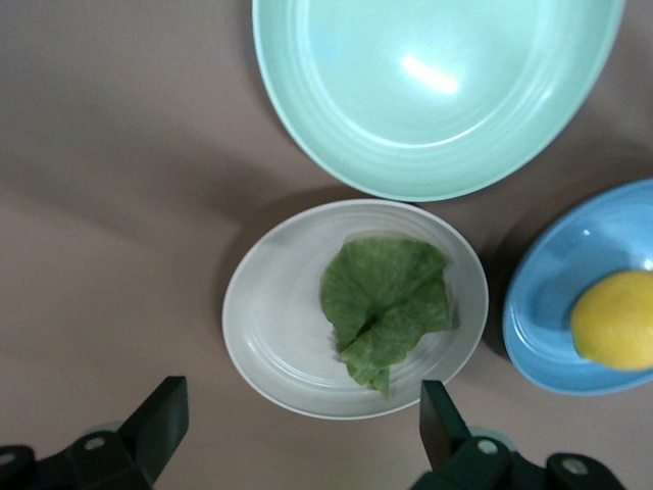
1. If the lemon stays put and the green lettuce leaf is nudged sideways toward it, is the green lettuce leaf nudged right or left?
right
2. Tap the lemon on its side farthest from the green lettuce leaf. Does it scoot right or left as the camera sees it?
left
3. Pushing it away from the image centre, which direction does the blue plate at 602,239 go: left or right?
right
